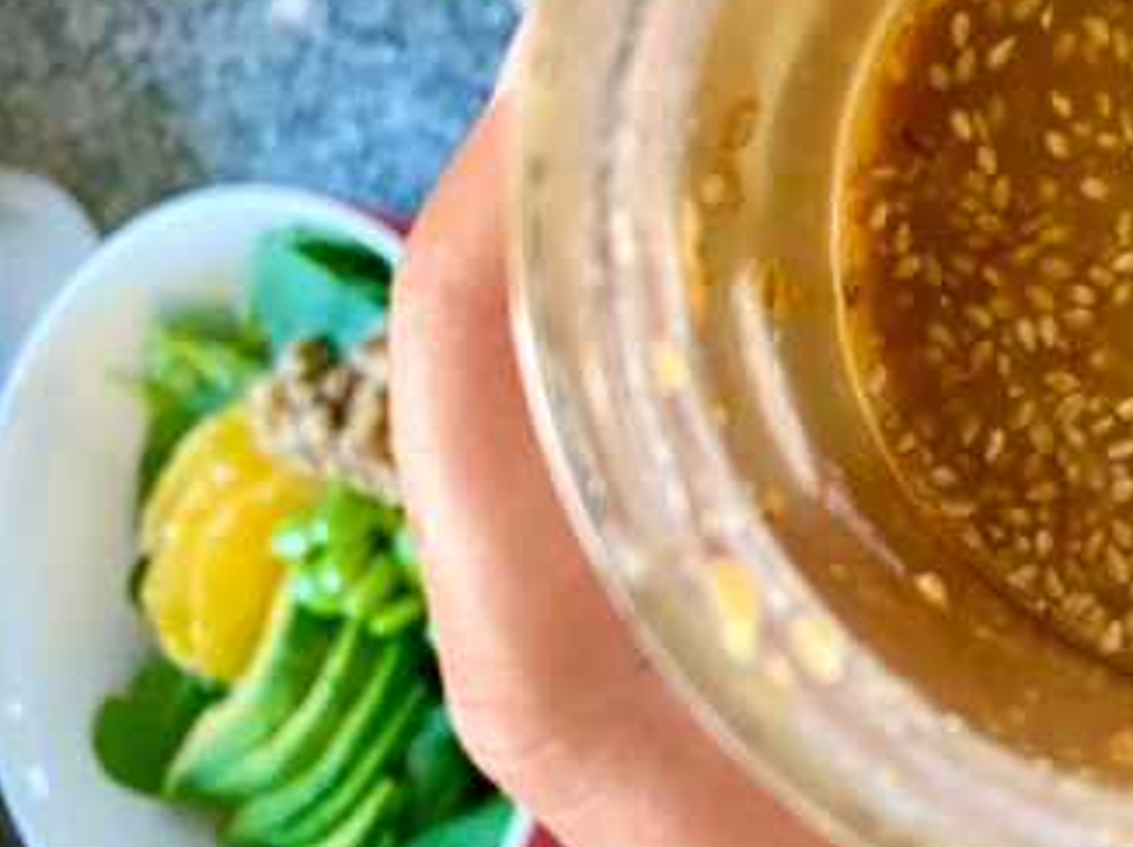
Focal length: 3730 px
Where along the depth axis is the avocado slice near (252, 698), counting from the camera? The distance between the lens and the avocado slice near (252, 698) is 29.1in.
